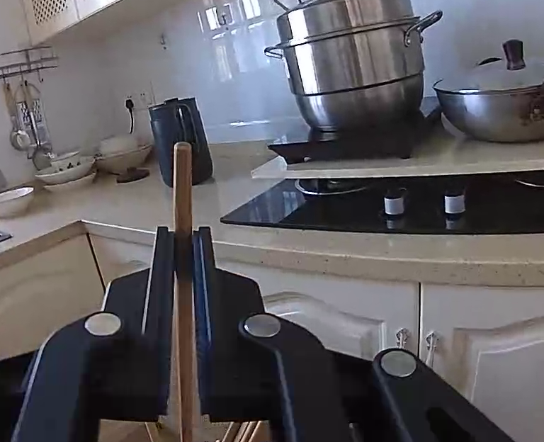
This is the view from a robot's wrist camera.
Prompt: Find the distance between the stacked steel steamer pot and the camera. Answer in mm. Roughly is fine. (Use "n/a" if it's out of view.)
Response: approx. 714 mm

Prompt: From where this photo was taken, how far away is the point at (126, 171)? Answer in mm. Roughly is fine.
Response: approx. 1413 mm

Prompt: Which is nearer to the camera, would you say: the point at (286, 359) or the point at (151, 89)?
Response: the point at (286, 359)

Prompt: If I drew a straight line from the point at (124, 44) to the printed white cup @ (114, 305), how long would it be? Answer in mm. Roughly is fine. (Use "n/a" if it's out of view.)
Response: n/a

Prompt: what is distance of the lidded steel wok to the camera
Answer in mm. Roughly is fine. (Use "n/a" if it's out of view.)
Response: approx. 541 mm

